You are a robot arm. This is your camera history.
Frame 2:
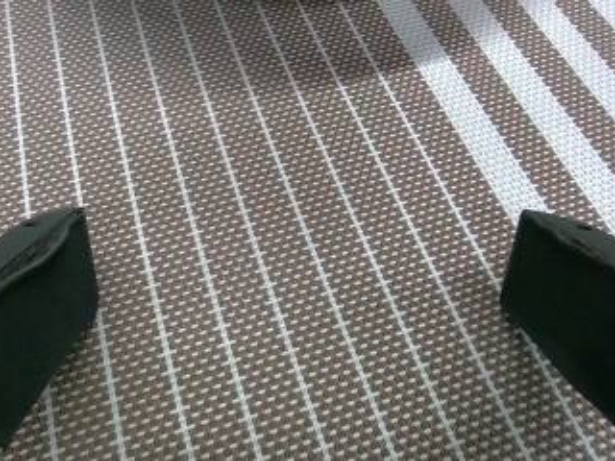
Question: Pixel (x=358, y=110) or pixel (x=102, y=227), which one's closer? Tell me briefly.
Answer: Should be pixel (x=102, y=227).

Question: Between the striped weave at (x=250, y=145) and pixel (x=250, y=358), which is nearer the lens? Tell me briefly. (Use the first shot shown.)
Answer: Looks like pixel (x=250, y=358).

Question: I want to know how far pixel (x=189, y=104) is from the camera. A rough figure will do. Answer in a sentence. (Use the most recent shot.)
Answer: It's roughly 114 millimeters from the lens.

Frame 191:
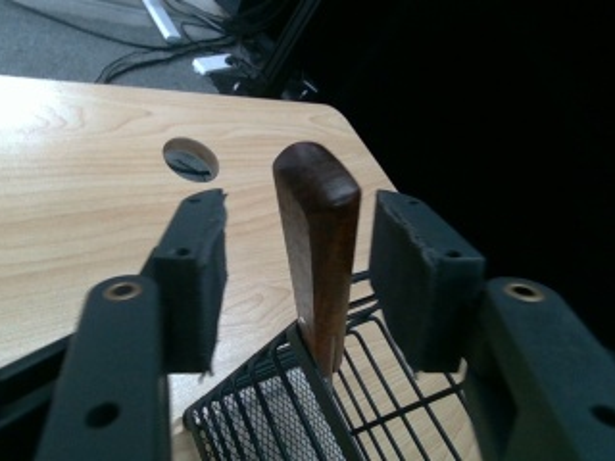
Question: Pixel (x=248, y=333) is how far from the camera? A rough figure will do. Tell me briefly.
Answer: Roughly 277 millimeters.

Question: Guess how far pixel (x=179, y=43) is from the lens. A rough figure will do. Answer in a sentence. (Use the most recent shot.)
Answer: It's 1639 millimeters away.

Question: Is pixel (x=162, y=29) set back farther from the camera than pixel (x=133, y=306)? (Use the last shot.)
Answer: Yes

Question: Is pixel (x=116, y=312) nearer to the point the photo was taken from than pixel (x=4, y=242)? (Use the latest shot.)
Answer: Yes

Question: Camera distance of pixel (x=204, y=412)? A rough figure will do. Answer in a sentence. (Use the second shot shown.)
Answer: The camera is 211 millimeters from pixel (x=204, y=412).

